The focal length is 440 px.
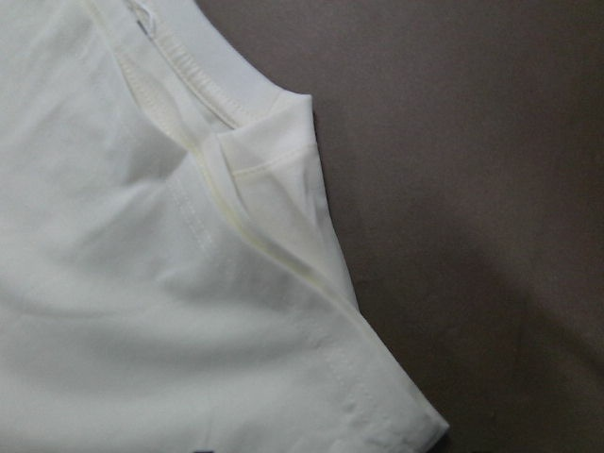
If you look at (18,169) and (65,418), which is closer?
(65,418)

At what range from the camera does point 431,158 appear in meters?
0.184

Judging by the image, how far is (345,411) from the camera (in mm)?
173

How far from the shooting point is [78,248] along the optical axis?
20.6cm

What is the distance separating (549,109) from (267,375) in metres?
0.159

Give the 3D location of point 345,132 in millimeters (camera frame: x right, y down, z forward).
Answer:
(19, -41, 192)

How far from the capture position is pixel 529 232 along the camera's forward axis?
0.173 meters

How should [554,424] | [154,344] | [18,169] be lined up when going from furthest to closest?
[18,169], [154,344], [554,424]

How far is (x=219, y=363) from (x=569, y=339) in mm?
139

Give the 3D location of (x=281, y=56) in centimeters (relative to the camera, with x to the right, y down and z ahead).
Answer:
(-1.0, -7.8, 20.1)

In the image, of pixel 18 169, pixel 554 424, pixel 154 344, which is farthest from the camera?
pixel 18 169

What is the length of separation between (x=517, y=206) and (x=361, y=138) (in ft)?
0.228

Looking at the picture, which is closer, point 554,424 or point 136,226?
point 554,424

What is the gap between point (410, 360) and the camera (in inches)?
6.90

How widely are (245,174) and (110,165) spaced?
2.67 inches

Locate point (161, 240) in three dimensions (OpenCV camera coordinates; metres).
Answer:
(-0.064, 0.007, 0.199)

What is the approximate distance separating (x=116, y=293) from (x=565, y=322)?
18.9cm

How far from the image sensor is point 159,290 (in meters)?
0.195

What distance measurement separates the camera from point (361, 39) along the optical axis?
0.195 meters

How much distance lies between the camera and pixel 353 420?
0.172 metres

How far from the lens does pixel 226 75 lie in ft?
0.672

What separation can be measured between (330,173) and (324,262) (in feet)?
0.130
